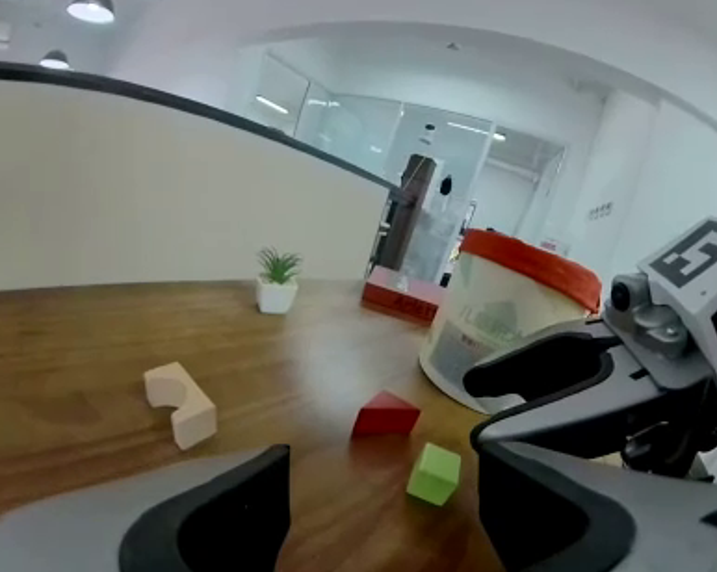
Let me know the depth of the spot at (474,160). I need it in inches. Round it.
126 in
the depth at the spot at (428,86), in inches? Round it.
124 in
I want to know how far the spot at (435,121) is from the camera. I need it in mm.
3332 mm
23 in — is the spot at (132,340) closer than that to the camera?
Yes
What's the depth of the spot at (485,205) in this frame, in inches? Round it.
142 in
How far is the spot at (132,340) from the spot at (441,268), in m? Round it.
3.67 m
